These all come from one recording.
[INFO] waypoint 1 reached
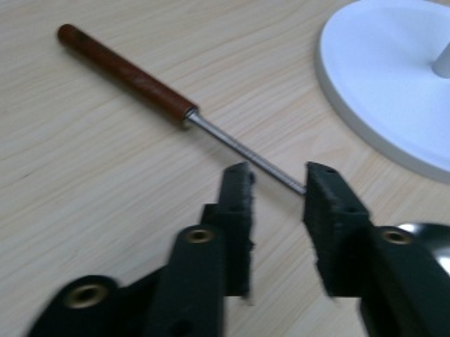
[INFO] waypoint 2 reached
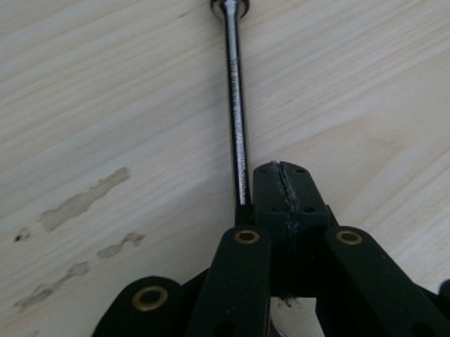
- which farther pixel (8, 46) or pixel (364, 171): pixel (8, 46)
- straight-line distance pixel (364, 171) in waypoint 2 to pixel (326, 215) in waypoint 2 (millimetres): 54
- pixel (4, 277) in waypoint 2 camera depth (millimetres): 122
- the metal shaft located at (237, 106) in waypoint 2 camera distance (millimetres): 111
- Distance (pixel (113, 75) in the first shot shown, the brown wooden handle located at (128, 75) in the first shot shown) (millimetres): 13
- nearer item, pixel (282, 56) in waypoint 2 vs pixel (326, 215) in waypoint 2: pixel (326, 215) in waypoint 2
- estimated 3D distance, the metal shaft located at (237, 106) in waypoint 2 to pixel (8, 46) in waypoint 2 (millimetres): 113
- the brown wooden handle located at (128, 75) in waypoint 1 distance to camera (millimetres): 201
